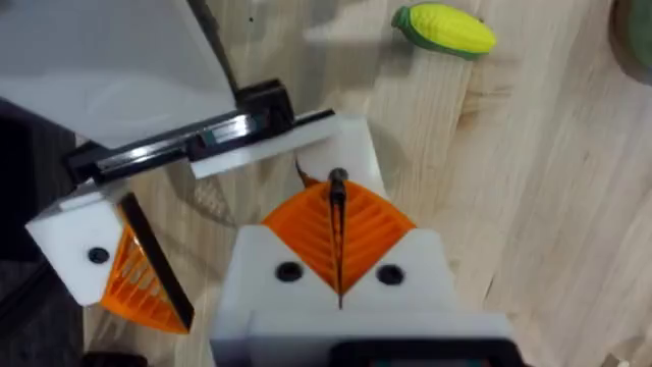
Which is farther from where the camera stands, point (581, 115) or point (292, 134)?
point (581, 115)

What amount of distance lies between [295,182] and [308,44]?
0.437 feet

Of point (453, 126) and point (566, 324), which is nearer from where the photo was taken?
point (453, 126)

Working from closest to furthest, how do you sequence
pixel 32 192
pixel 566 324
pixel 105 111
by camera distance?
pixel 105 111
pixel 566 324
pixel 32 192

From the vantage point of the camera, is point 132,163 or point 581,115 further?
point 581,115

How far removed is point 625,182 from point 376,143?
0.280 meters

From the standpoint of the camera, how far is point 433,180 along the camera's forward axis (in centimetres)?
38.8

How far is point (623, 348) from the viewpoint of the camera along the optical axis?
0.478 m

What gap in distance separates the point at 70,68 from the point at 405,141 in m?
0.306

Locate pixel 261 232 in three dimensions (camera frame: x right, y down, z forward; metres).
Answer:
(-0.029, 0.023, 0.159)

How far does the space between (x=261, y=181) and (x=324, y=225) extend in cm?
21.6

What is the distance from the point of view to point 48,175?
4.042 ft

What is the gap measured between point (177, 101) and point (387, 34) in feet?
0.821

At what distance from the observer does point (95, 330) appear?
41.4cm

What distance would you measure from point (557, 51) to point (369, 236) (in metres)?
0.313

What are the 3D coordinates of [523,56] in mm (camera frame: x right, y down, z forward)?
(184, -116, 355)

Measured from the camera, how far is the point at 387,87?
0.355 metres

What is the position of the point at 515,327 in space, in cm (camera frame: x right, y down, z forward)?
(22.7, 18.3, 45.6)

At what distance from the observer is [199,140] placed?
6.49 inches

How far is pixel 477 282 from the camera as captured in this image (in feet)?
1.411

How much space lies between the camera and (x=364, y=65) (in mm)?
347

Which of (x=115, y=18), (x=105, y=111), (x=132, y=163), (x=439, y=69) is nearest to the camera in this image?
(x=115, y=18)

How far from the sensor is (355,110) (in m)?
0.360
